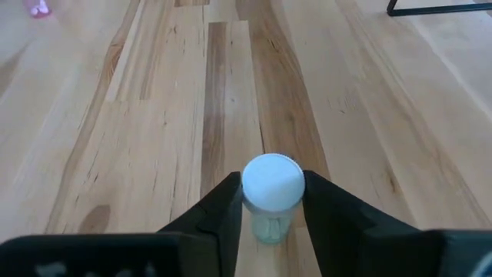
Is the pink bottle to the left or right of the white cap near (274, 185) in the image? left
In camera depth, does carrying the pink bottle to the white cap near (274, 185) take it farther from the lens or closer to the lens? closer
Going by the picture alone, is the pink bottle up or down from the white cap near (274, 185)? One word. up
